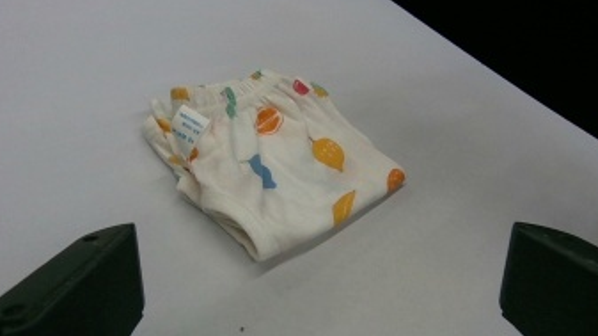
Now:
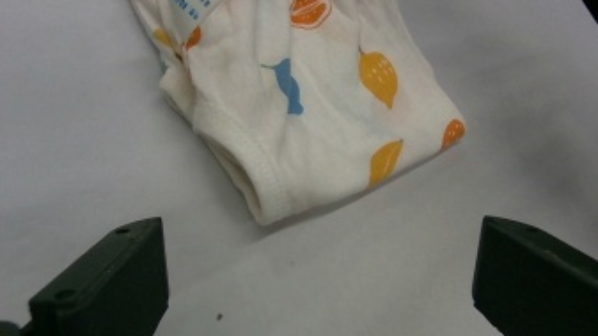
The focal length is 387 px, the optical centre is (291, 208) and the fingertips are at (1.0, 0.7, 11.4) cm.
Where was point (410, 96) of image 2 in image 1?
[356, 161]
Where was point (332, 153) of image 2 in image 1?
[302, 208]
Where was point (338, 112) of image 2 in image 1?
[302, 182]
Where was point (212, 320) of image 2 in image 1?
[237, 332]
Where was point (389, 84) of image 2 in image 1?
[337, 156]
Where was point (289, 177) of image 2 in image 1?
[272, 226]
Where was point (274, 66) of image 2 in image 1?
[248, 160]
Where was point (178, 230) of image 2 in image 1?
[202, 276]
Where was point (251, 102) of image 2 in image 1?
[236, 183]
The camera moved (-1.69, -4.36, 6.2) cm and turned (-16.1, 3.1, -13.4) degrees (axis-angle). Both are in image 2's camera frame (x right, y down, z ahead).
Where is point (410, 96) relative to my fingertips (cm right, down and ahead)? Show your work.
In image 1: (356, 161)
Lens distortion: small
Corrected for the turn = (356, 161) rotated by (16.1, -3.1, 13.4) degrees = (361, 61)
Shift in x = 361 - 410 = -49 px
Pixels from centre = 361 - 291 = 70 px
Depth = (focal length * move right - pixels from centre * move ahead) / shift = (387 * (-1.69) - 70 * 6.2) / (-49) = (-654.03 - 434) / (-49) = -1088.03 / (-49) = 22.2 cm
Right of the camera = (x - centre x) * depth / focal length = (410 - 291) * 22.2 / 387 = 6.8 cm
Down from the camera = (y - centre y) * depth / focal length = (96 - 208) * 22.2 / 387 = -6.4 cm
Offset = (right, down, depth) - fingertips = (6.8, -6.4, 22.2) - (1.0, 0.7, 11.4) = (5.8, -7.1, 10.8) cm
Between the fingers? no
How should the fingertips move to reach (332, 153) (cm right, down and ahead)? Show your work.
In image 1: (302, 208)
Lens distortion: small
Corrected for the turn = (302, 208) rotated by (16.1, -3.1, 13.4) degrees = (294, 98)
Shift in y = 98 - 153 = -55 px
Pixels from centre = 98 - 208 = -110 px
Depth = (focal length * move down - pixels from centre * move ahead) / shift = (387 * (-4.36) - (-110) * 6.2) / (-55) = (-1687.32 - (-682)) / (-55) = -1005.32 / (-55) = 18.3 cm
Right of the camera = (x - centre x) * depth / focal length = (332 - 291) * 18.3 / 387 = 1.9 cm
Down from the camera = (y - centre y) * depth / focal length = (153 - 208) * 18.3 / 387 = -2.6 cm
Offset = (right, down, depth) - fingertips = (1.9, -2.6, 18.3) - (1.0, 0.7, 11.4) = (0.9, -3.3, 6.9) cm
Between the fingers? no
